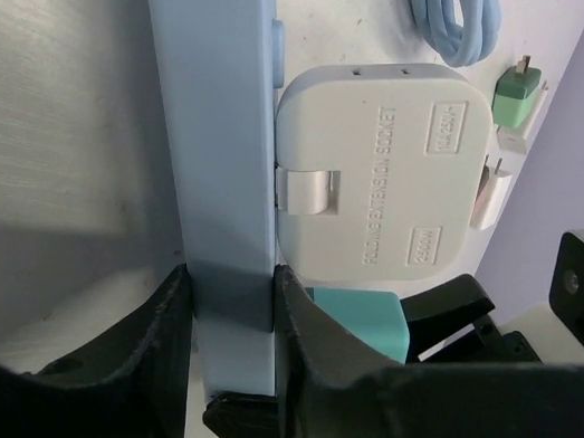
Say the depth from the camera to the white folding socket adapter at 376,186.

Roughly 127 mm.

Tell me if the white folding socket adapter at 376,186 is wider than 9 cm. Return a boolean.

false

